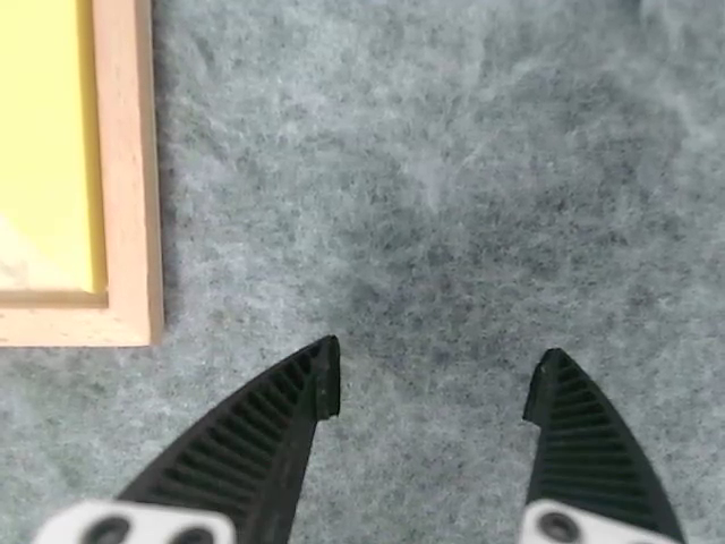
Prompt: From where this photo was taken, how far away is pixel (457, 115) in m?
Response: 0.130 m

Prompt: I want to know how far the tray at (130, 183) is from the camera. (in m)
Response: 0.123 m

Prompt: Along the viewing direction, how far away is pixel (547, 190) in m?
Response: 0.134 m

